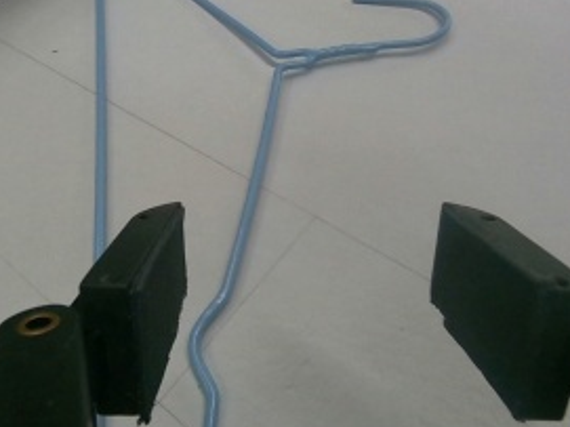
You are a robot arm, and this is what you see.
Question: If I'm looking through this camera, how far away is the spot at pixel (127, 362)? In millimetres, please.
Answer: 70

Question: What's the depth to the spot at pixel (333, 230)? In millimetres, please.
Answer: 186

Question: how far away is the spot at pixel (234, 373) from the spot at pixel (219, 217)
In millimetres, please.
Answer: 66

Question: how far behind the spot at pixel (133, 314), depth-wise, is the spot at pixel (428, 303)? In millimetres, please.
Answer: 97

